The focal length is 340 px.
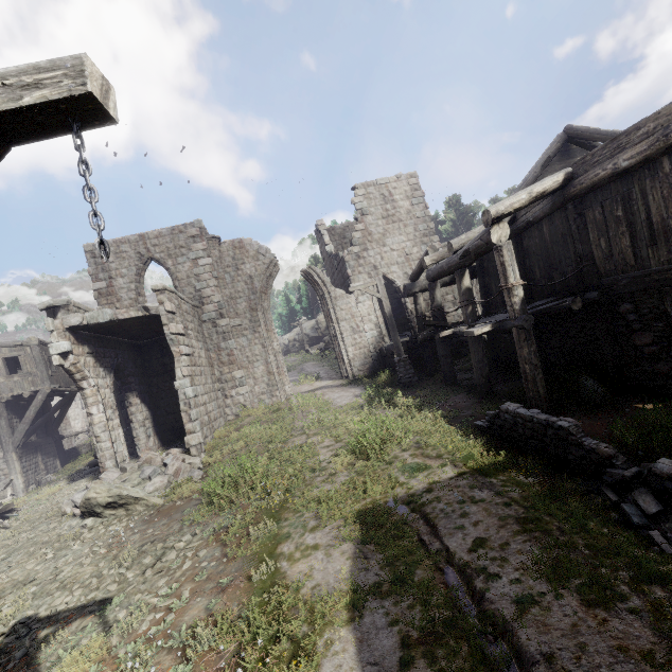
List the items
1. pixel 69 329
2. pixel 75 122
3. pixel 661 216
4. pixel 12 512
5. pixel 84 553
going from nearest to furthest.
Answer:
pixel 75 122 < pixel 661 216 < pixel 84 553 < pixel 69 329 < pixel 12 512

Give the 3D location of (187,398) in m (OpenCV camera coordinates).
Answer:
(-5.45, 2.26, 12.41)

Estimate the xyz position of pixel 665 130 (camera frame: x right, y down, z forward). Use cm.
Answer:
(602, -375, 620)

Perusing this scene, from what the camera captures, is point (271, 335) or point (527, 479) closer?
point (527, 479)

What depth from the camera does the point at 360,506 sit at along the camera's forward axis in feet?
19.9

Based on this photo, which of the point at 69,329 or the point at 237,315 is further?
the point at 237,315

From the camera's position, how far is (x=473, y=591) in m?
3.73

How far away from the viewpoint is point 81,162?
1491 mm

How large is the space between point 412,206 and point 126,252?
16.2 metres

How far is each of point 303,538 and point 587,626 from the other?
12.5 feet

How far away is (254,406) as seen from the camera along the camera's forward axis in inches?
704

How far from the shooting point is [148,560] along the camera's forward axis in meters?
6.37

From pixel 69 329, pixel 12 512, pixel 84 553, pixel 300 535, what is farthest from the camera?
pixel 12 512

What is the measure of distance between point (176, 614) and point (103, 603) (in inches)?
67.5

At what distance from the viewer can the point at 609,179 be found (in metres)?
7.37

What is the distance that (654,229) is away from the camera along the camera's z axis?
22.2 feet

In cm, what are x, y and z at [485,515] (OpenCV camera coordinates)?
(215, 258, 487)

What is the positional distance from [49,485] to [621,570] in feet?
74.8

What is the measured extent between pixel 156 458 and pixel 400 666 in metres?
10.6

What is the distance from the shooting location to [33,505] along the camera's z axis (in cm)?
1374

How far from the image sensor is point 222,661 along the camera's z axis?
3835mm

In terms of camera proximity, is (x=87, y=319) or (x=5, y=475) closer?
(x=87, y=319)

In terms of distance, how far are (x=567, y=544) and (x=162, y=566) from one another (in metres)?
6.38
